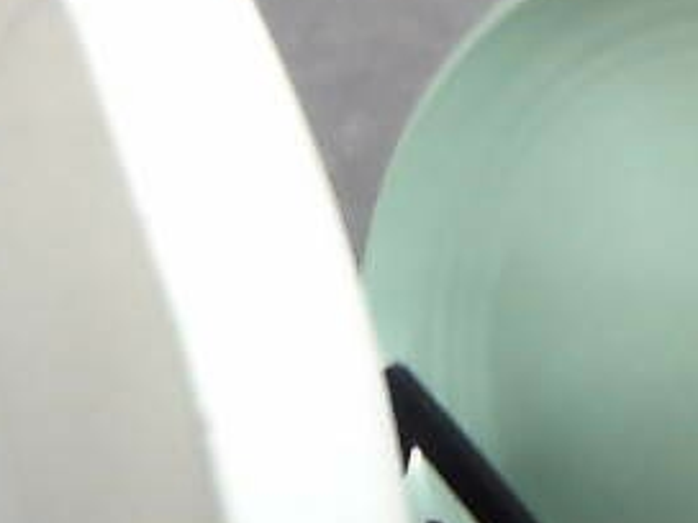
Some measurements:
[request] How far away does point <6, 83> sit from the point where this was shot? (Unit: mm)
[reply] Around 180 millimetres.
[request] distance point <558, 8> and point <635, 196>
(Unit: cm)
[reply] Around 5.2 centimetres.
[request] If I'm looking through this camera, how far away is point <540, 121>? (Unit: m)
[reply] Around 0.315 metres.
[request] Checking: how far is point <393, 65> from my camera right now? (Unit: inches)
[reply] Around 22.6 inches.
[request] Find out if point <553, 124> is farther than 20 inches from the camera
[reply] No.
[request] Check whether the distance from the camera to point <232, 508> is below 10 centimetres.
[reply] Yes.
